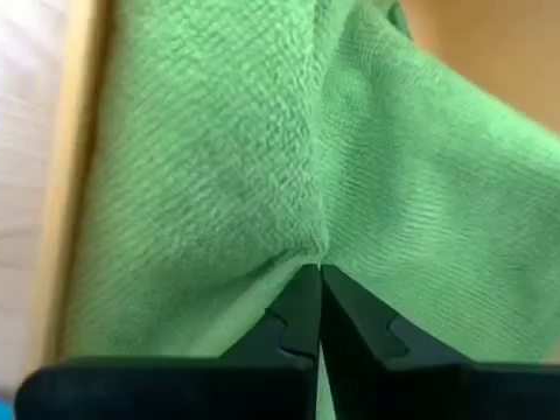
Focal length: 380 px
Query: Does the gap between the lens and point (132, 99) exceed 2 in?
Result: yes
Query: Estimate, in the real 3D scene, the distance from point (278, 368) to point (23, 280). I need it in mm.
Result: 115 mm
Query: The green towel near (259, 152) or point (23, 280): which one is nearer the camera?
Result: the green towel near (259, 152)
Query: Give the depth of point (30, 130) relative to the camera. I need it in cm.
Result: 11.1 cm
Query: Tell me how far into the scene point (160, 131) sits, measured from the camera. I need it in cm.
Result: 9.2 cm
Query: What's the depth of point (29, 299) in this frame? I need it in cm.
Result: 11.8 cm
